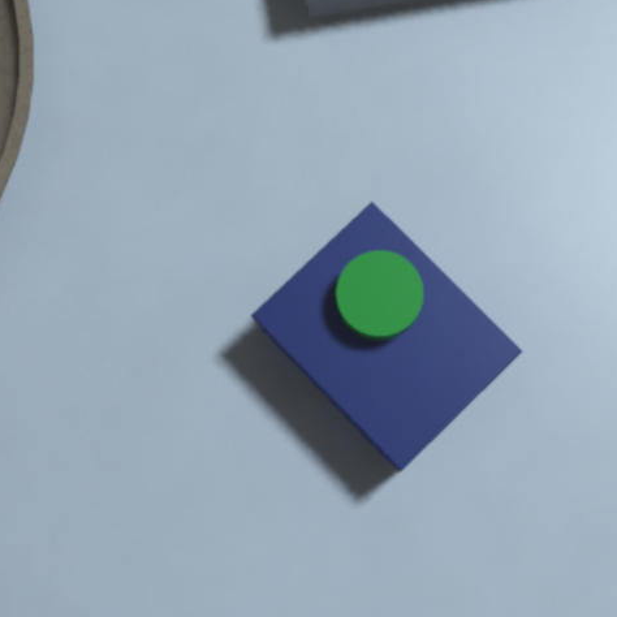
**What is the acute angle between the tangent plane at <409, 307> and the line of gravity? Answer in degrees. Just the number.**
89

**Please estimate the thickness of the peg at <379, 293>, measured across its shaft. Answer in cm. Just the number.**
2.4

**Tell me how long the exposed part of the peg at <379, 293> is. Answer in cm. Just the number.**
0.8

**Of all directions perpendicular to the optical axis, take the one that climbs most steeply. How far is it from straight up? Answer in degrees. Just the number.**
80

